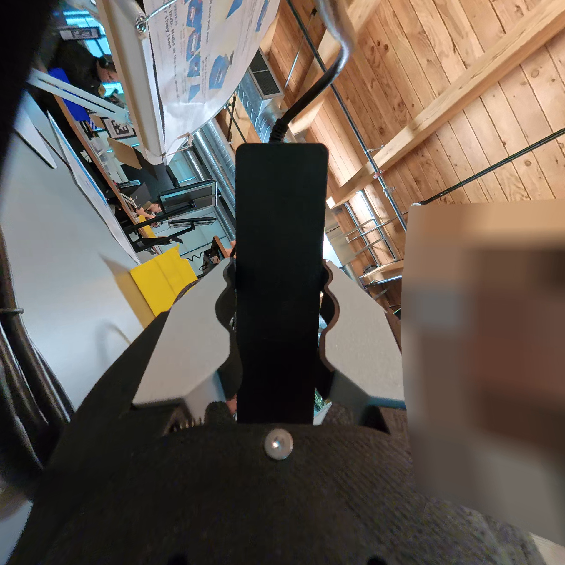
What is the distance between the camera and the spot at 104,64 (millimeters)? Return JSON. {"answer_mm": 2185}
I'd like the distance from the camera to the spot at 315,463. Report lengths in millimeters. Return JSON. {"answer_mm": 47}
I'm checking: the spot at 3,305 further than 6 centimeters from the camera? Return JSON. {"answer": true}
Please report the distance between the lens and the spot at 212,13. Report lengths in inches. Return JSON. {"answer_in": 10.7}
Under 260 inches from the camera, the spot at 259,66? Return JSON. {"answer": true}
